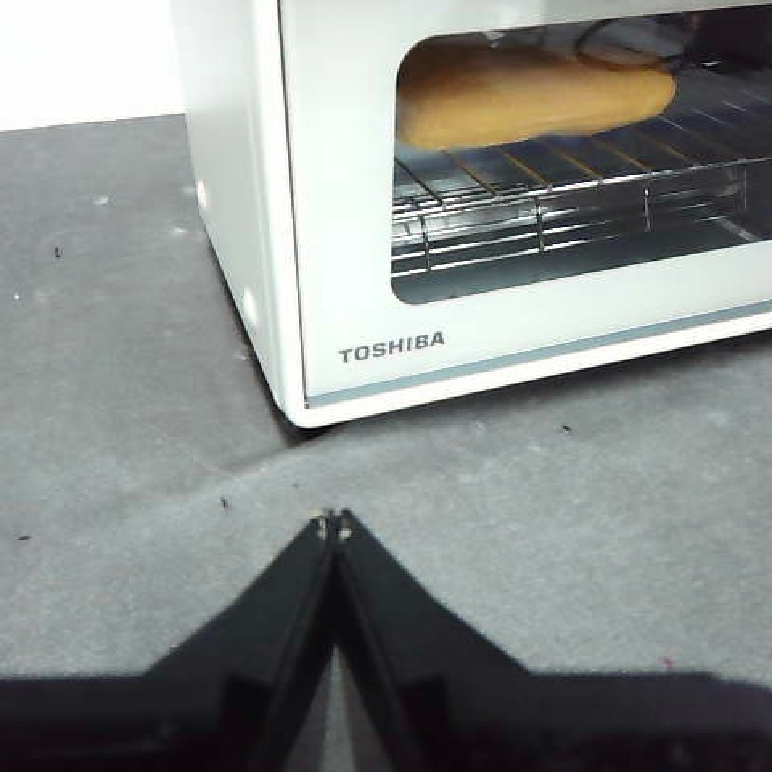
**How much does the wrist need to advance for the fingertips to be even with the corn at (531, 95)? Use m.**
Looks like 0.235 m.

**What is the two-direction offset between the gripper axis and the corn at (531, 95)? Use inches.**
Go 3.3 in right and 3.1 in up.

